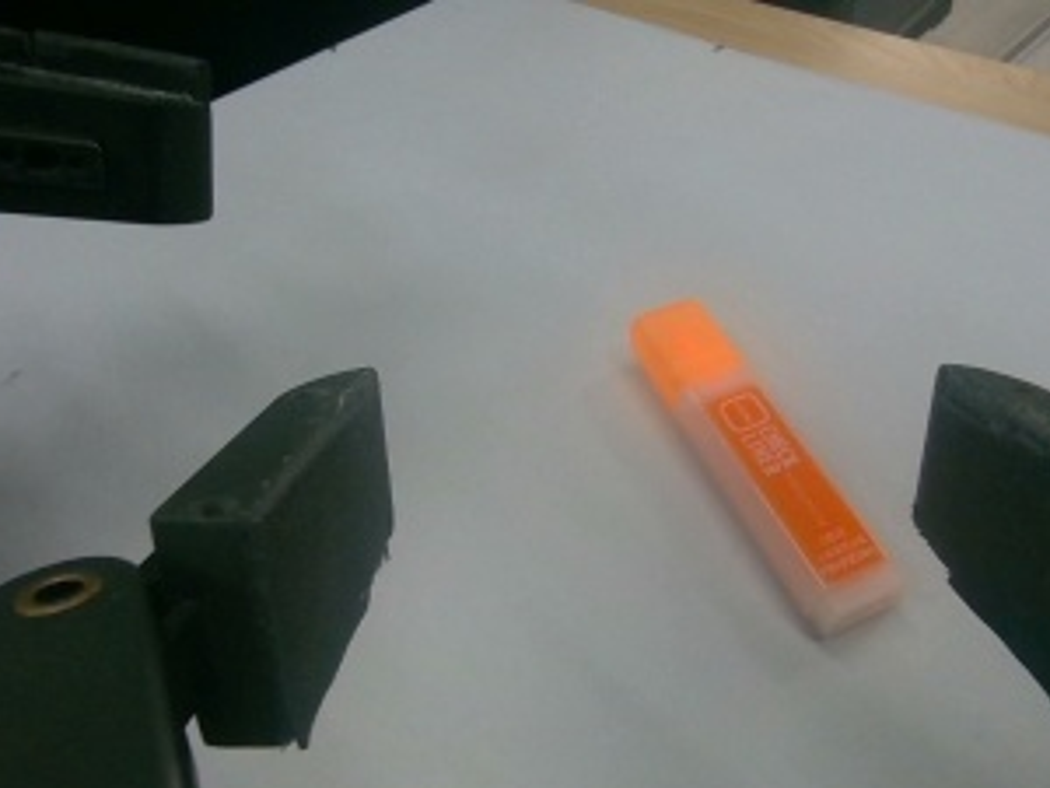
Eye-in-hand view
(1) Set the gripper width for the orange highlighter @ [827, 555]: how wide is it? No need to be exact. Answer in a sentence.
Solution: In reality, the orange highlighter @ [827, 555] is 1 inch wide.
(2) So how far away from us is the orange highlighter @ [827, 555] in this picture? No need to be exact. Answer in a sentence.
Solution: Along the camera's viewing axis, the orange highlighter @ [827, 555] is 7 inches out.
